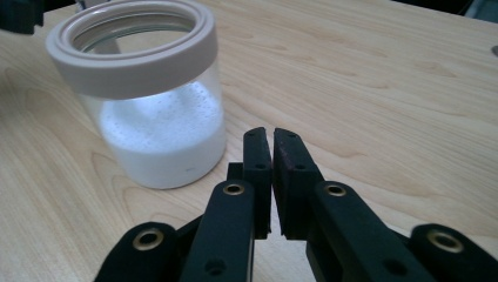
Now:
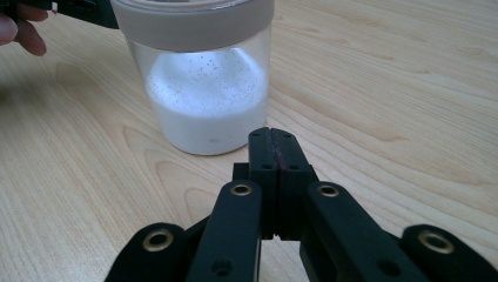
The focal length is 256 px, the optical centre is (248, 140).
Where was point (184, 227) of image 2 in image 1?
hidden
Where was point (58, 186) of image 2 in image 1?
[22, 217]
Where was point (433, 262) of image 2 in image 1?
on the gripper
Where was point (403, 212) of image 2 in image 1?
hidden
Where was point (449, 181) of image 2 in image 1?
[400, 194]
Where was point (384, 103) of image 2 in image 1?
[345, 120]
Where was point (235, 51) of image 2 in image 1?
[187, 87]
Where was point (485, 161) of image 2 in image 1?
[434, 173]
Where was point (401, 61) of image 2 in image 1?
[362, 77]
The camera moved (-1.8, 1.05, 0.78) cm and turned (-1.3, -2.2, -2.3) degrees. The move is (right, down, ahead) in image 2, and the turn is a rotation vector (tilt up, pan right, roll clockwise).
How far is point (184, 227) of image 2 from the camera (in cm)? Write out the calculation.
Same point in image 1: hidden, so can't triangulate
Depth by eye ≈ 13.5 cm
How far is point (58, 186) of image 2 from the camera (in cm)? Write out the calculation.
Same point in image 1: (22, 217)
Lens distortion: small
Corrected for the turn = (22, 217) rotated by (1.3, 2.2, 2.3) degrees = (38, 200)
Shift in x = 38 - 58 = -20 px
Pixels from centre = 38 - 248 = -210 px
Depth = (focal length × move right - pixels from centre × move ahead) / shift = (256 × (-1.8) - (-210) × 0.78) / (-20) = (-460.8 - (-163.8)) / (-20) = -297 / (-20) = 14.8 cm
